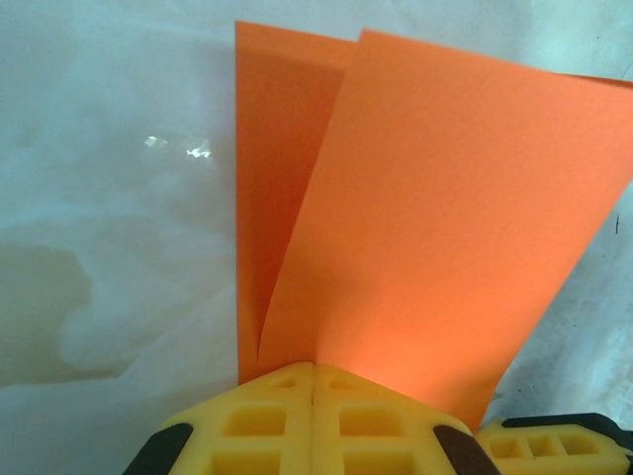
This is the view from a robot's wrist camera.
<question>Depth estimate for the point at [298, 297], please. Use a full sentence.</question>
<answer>The z-distance from the camera to the point at [298, 297] is 8.5 cm.</answer>
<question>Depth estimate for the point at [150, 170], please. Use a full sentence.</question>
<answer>The z-distance from the camera to the point at [150, 170] is 6.2 cm.</answer>
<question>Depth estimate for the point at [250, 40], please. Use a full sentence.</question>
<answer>The z-distance from the camera to the point at [250, 40] is 6.5 cm.</answer>
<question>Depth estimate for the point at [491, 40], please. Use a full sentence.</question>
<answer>The z-distance from the camera to the point at [491, 40] is 9.5 cm.</answer>
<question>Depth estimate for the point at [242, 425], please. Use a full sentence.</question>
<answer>The z-distance from the camera to the point at [242, 425] is 7.2 cm.</answer>
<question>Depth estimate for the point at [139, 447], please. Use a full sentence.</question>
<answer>The z-distance from the camera to the point at [139, 447] is 7.5 cm.</answer>
